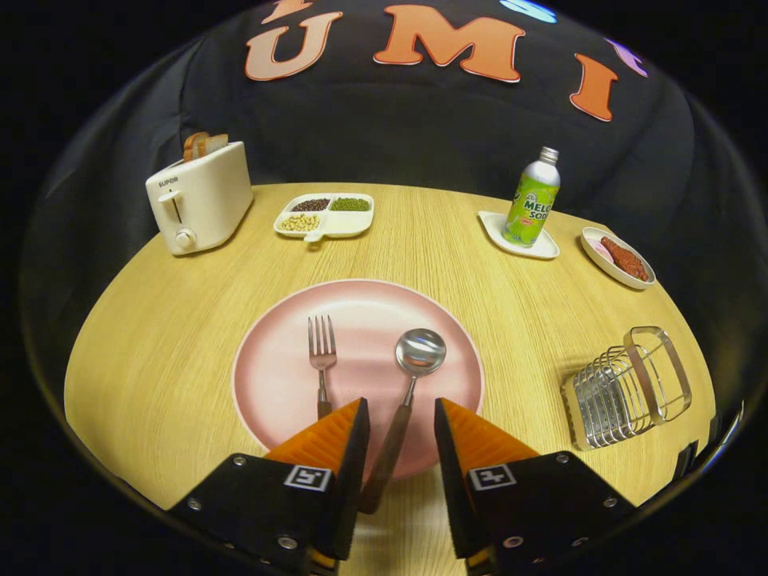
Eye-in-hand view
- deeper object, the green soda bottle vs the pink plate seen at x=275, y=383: the green soda bottle
